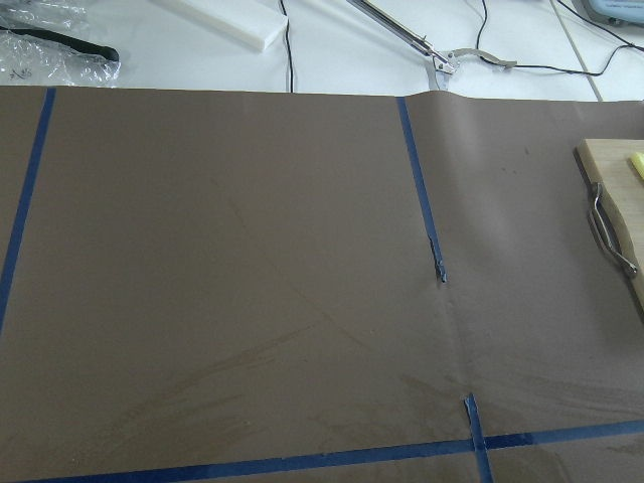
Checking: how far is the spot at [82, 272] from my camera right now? About 42.2 centimetres from the camera.
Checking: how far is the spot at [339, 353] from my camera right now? About 42.0 centimetres from the camera.
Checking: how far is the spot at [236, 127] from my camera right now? About 52.3 centimetres from the camera.
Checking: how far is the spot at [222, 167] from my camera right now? About 49.5 centimetres from the camera.
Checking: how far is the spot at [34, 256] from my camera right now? About 42.3 centimetres from the camera.
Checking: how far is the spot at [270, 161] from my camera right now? About 50.7 centimetres from the camera.
